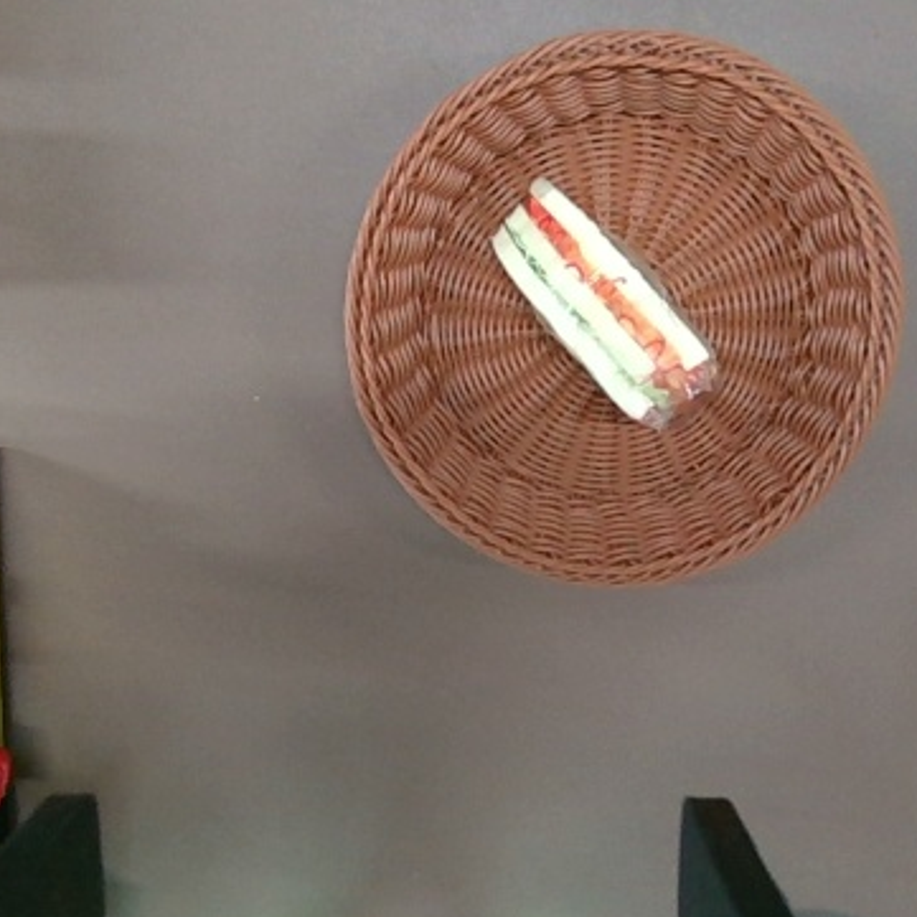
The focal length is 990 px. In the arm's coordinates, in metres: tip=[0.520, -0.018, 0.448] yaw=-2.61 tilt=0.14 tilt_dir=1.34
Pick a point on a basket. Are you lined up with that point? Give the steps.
Basket: at (468, 407)
Going straight down, the gripper lands at: (518, 389)
Error right in the image ≈ -0.029 m
Error up in the image ≈ -0.011 m
Image right, in the arm's axes = (cos(yaw), sin(yaw)) = (cos(-2.61), sin(-2.61)) = (-0.862, -0.507)
Image up, in the arm's axes = (-sin(yaw), cos(yaw)) = (0.507, -0.862)
Move = error right · image right + error up · image up = -0.029 · (-0.862, -0.507) + (-0.011) · (0.507, -0.862) = (0.019, 0.024) m
Target = tip + move = (0.520, -0.018) + (0.019, 0.024) = (0.539, 0.006) m
Distance to move = √(0.019² + 0.024²) = 0.031 m
Lined up (within 0.02 m)? 0.031 ≥ 0.02, so no
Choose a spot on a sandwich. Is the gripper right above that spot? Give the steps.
Sandwich: at (603, 308)
Going straight down, the gripper lands at: (518, 389)
Error right in the image ≈ 0.045 m
Error up in the image ≈ 0.055 m
Image right, in the arm's axes = (cos(yaw), sin(yaw)) = (cos(-2.61), sin(-2.61)) = (-0.862, -0.507)
Image up, in the arm's axes = (-sin(yaw), cos(yaw)) = (0.507, -0.862)
Move = error right · image right + error up · image up = 0.045 · (-0.862, -0.507) + 0.055 · (0.507, -0.862) = (-0.011, -0.070) m
Target = tip + move = (0.520, -0.018) + (-0.011, -0.070) = (0.509, -0.088) m
Distance to move = √((-0.011)² + (-0.070)²) = 0.071 m
Lined up (within 0.02 m)? 0.071 ≥ 0.02, so no
